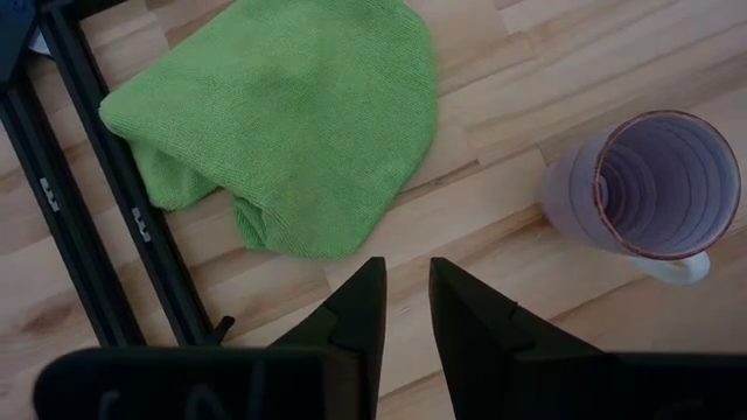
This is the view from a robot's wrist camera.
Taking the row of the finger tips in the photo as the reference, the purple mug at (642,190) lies above it.
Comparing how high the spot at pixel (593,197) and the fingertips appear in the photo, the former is higher.
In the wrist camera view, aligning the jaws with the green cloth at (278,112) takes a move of 8 centimetres left and 3 centimetres up.
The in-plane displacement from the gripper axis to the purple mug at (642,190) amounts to 19 centimetres right and 2 centimetres down.
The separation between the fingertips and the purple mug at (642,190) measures 25 centimetres.
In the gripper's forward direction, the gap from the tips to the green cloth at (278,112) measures 19 centimetres.
